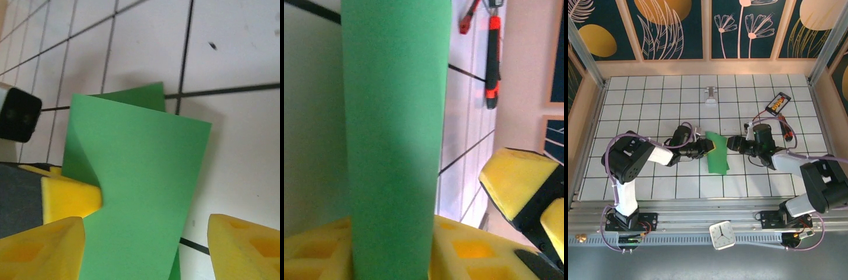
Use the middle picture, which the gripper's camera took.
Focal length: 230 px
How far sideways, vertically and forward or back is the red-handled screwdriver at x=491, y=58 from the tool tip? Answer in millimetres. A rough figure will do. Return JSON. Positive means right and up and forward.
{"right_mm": 156, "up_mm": 29, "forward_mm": 317}
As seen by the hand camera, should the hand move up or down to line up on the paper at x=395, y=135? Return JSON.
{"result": "up"}
